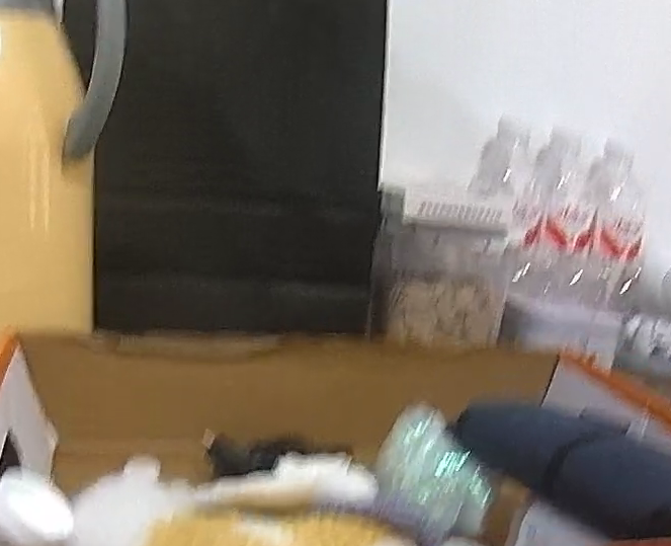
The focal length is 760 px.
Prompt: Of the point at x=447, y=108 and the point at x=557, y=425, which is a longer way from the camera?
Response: The point at x=447, y=108

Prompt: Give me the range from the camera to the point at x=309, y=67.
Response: 58.7 cm

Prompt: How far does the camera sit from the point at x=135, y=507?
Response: 24.1 cm

